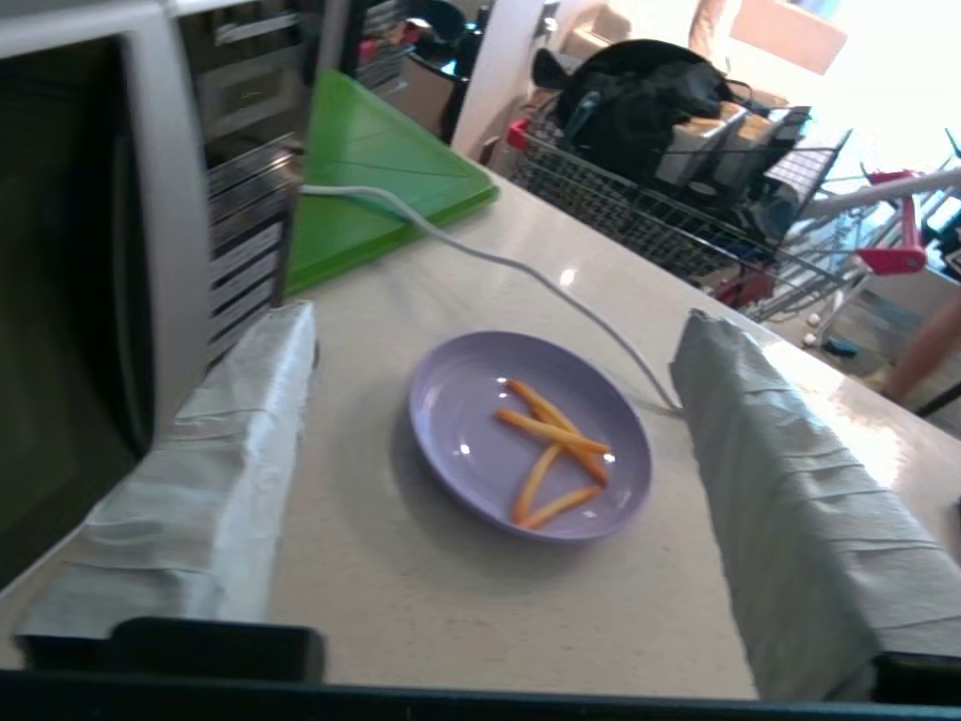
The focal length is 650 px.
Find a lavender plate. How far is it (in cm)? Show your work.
Pixel: (483, 454)
Edges: (426, 357), (632, 515)
Apparent size = √((632 − 426)² + (515 − 357)²) = 260 px
Physical size ≈ 19.2 cm
Depth = focal length × physical size / apparent size = 650 × 19.2 / 260 = 48.0 cm
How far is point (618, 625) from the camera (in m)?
0.43
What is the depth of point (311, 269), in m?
0.54
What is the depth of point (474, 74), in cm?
142.8
